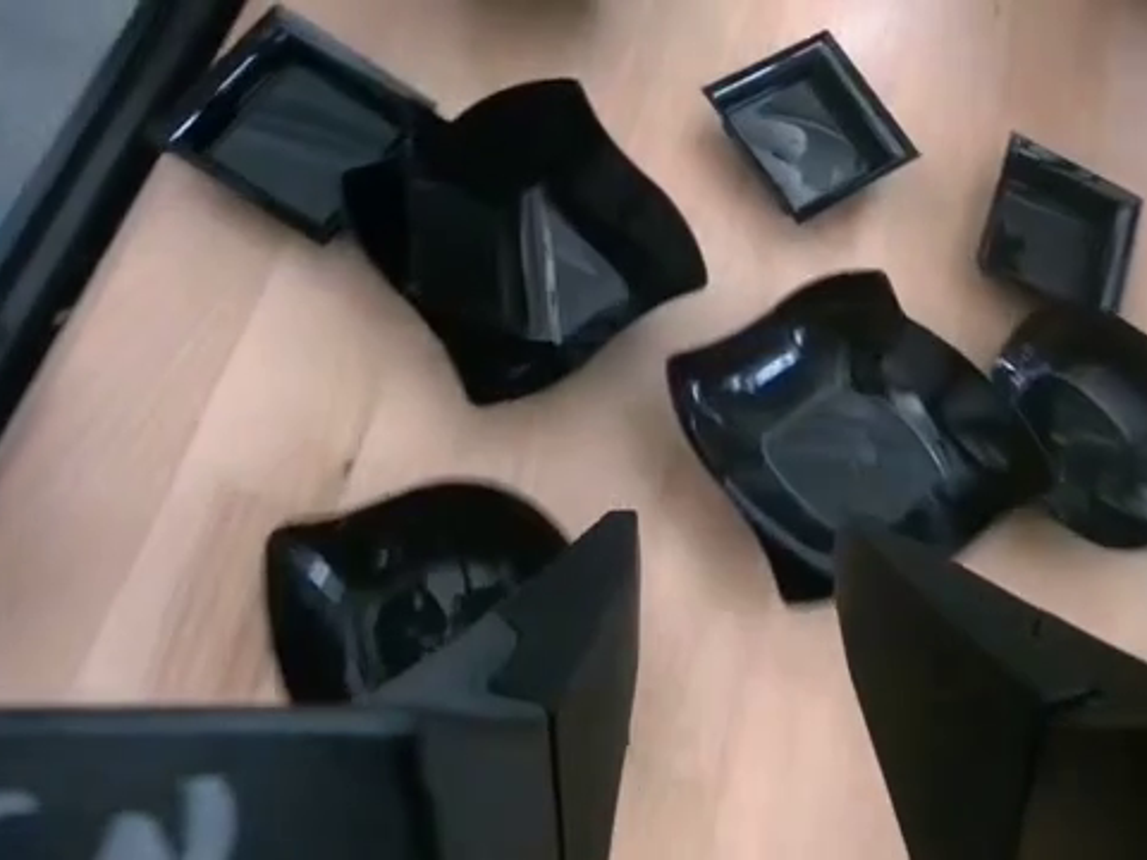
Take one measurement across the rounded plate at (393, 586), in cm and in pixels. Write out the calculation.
Physical size ~ 8.2 cm
Edges: (272, 626), (564, 540)
Apparent size = sqrt((564 - 272)**2 + (626 - 540)**2) = 304 px
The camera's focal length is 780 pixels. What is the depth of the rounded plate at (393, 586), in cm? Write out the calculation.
Depth = focal length * physical size / apparent size = 780 * 8.2 / 304 = 21.0 cm
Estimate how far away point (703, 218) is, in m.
0.293
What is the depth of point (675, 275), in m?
0.250
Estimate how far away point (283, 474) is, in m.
0.240
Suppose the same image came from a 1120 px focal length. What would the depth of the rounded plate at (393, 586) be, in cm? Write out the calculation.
Depth = focal length * physical size / apparent size = 1120 * 8.2 / 304 = 30.2 cm
